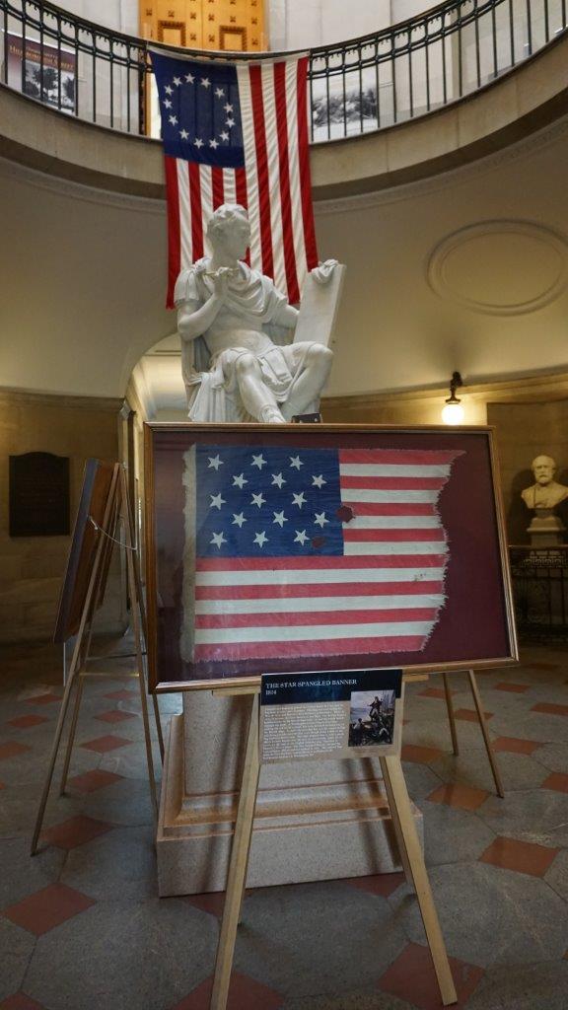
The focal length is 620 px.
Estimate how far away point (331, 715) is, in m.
1.412
